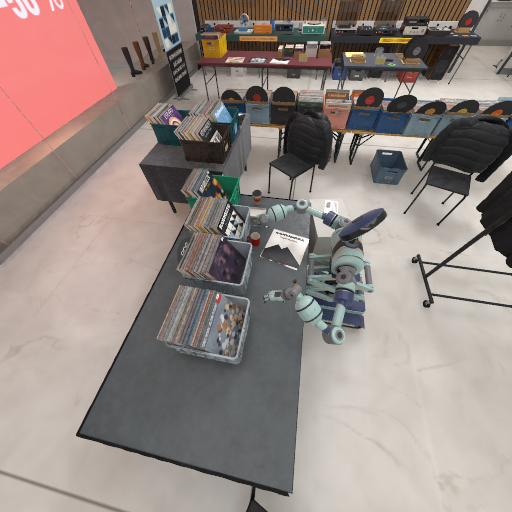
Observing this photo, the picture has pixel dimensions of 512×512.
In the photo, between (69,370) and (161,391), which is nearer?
(161,391)

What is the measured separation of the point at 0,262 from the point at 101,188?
4.724 feet

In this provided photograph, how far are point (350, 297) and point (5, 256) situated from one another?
365.2 cm

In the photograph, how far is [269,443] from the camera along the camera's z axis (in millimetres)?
1071

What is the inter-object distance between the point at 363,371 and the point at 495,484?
0.914m

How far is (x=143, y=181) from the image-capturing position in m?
3.202

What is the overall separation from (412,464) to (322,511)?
67.0 cm

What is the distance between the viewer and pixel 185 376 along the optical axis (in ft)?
4.094

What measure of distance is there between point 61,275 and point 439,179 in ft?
14.084

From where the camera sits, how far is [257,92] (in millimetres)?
2746

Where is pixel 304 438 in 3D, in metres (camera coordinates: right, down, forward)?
(0.344, 1.295, 1.496)

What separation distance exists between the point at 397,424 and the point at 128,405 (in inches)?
71.37

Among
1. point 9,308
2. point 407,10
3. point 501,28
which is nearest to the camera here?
point 9,308

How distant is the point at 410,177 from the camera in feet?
10.162

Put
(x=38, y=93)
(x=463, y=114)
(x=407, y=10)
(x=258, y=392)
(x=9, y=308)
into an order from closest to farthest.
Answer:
1. (x=258, y=392)
2. (x=9, y=308)
3. (x=463, y=114)
4. (x=38, y=93)
5. (x=407, y=10)

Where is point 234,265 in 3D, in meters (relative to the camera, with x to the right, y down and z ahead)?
(-0.158, 0.070, 1.549)

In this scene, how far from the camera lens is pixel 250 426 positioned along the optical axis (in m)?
1.111

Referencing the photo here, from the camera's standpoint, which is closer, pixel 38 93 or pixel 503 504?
pixel 503 504

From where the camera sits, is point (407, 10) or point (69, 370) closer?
point (69, 370)

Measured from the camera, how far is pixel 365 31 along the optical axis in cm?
456.1

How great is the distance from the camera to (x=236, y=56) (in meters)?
3.984

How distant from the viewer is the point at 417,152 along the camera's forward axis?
3.416m

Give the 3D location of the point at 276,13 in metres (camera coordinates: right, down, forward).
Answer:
(0.501, -5.930, 5.153)
